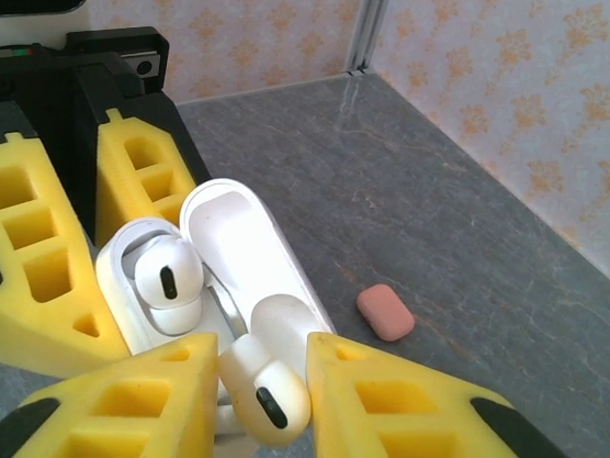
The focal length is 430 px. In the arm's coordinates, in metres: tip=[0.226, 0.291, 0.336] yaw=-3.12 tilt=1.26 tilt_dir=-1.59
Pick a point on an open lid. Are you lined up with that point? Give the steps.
Open lid: pixel (237, 244)
Spot straight below the gripper: (265, 352)
Offset right in the image ≈ -0.007 m
Offset up in the image ≈ 0.022 m
Image right, in the arm's axes = (cos(yaw), sin(yaw)) = (cos(-3.12), sin(-3.12)) = (-1.000, -0.022)
Image up, in the arm's axes = (-sin(yaw), cos(yaw)) = (0.022, -1.000)
Move = offset right × image right + offset up × image up = -0.007 × (-1.000, -0.022) + 0.022 × (0.022, -1.000) = (0.007, -0.022) m
New position = tip + move = (0.226, 0.291) + (0.007, -0.022) = (0.233, 0.269) m
Length of the move = √(0.007² + (-0.022)²) = 0.023 m
Lined up (within 0.02 m)? 0.023 ≥ 0.02, so no
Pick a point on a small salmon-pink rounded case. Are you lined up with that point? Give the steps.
Small salmon-pink rounded case: pixel (385, 312)
Spot straight below the gripper: (265, 352)
Offset right in the image ≈ 0.158 m
Offset up in the image ≈ 0.190 m
Image right, in the arm's axes = (cos(yaw), sin(yaw)) = (cos(-3.12), sin(-3.12)) = (-1.000, -0.022)
Image up, in the arm's axes = (-sin(yaw), cos(yaw)) = (0.022, -1.000)
Move = offset right × image right + offset up × image up = 0.158 × (-1.000, -0.022) + 0.190 × (0.022, -1.000) = (-0.154, -0.193) m
New position = tip + move = (0.226, 0.291) + (-0.154, -0.193) = (0.072, 0.098) m
Length of the move = √((-0.154)² + (-0.193)²) = 0.247 m
Lined up (within 0.02 m)? 0.247 ≥ 0.02, so no
